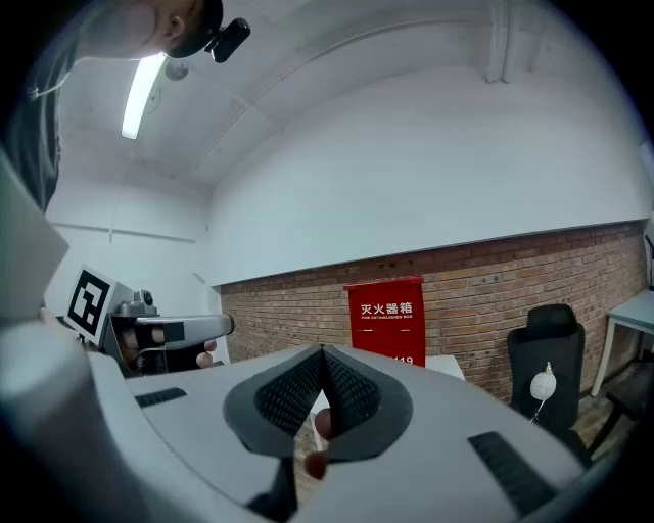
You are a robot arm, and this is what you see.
Depth of the spot at 404,203 from the viewer in inches?
33.4 in
Tell me if the spot at 245,236 is farther away than the spot at 410,180. Yes or no?
Yes
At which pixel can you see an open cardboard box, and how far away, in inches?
Open cardboard box not found
Compute the norm of the vector from the spot at 300,124 to the red box at 386,319. In inches, please.
77.4 in
